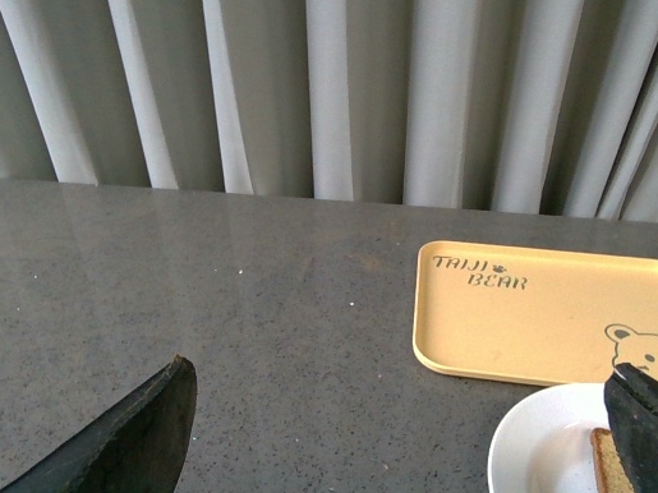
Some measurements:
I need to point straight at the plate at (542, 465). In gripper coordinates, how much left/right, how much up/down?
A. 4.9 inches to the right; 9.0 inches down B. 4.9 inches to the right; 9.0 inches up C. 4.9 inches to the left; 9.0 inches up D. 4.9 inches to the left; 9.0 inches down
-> A
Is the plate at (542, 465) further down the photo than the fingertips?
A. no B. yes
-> B
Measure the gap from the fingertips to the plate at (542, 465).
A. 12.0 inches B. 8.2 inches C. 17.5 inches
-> A
